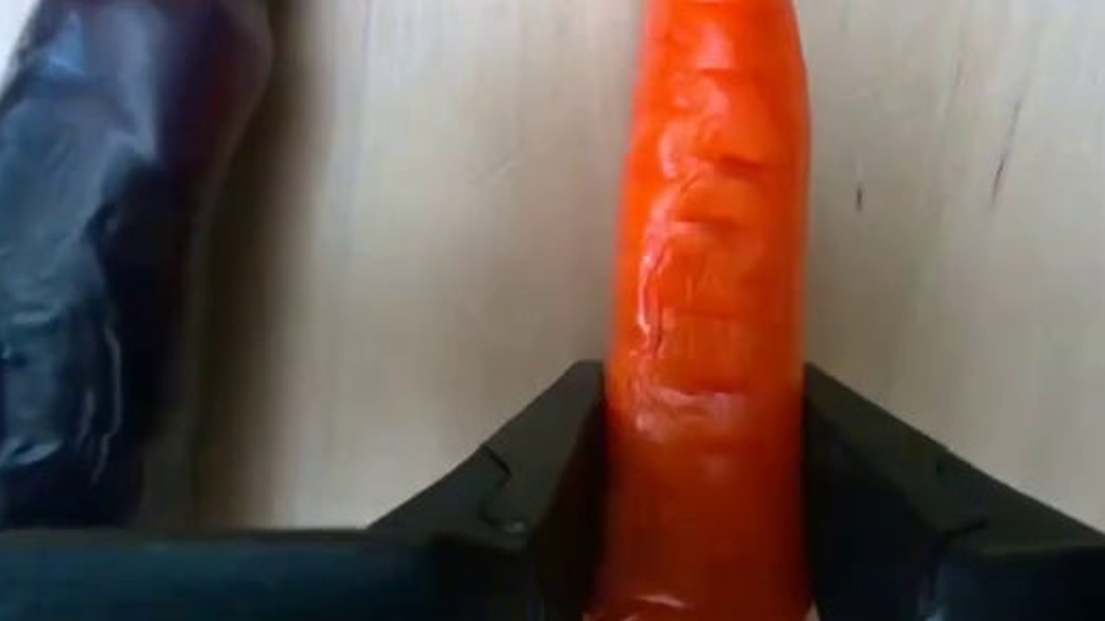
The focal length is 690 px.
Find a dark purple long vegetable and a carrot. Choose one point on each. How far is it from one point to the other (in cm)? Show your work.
Dark purple long vegetable: at (82, 180), depth ≈ 7.9 cm
Carrot: at (702, 577), depth ≈ 8.1 cm
Difference in the image plane ≈ 8.5 cm
Depth difference = 8.1 − 7.9 = 0.2 cm
Total distance = √(difference in the image plane² + depth difference²) = √(8.5² + 0.2²) = 8.5 cm
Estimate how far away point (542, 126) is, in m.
0.11
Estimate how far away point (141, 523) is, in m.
0.09
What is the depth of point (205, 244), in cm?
8.9
